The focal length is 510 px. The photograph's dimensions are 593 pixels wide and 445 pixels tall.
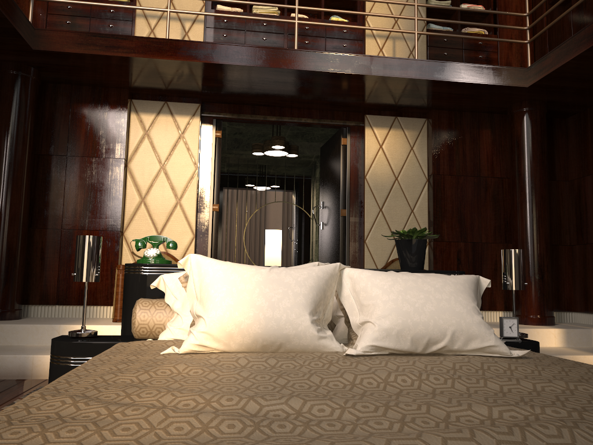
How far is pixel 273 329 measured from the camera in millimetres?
1468

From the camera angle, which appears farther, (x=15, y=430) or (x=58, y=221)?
(x=58, y=221)

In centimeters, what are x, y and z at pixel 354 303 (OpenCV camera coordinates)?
(19, 26, 166)

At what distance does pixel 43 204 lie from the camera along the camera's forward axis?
4170mm

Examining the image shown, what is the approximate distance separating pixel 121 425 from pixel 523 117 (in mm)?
4519

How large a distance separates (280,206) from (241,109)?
1.98 metres

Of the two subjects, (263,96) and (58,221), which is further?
(263,96)

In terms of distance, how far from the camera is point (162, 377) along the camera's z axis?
113cm

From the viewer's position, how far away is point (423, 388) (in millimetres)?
1056

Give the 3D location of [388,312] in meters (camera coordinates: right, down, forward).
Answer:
(0.27, 0.27, 1.53)

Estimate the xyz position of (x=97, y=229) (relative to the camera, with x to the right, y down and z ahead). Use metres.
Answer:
(-1.63, 0.05, 4.20)

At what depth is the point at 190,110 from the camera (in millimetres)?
4515

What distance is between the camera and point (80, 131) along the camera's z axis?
428cm

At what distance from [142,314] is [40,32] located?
274 centimetres

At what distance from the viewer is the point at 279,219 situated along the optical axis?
254 inches

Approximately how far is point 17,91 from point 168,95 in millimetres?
1176

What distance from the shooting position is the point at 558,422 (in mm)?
743

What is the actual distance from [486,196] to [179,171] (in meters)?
2.78

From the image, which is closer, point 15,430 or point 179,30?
point 15,430

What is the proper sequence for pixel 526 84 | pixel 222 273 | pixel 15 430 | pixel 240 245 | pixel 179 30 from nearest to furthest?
pixel 15 430, pixel 222 273, pixel 526 84, pixel 179 30, pixel 240 245

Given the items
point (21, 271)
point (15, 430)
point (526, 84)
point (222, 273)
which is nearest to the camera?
point (15, 430)

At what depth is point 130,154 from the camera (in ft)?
14.4

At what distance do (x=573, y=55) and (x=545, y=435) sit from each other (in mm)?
3648
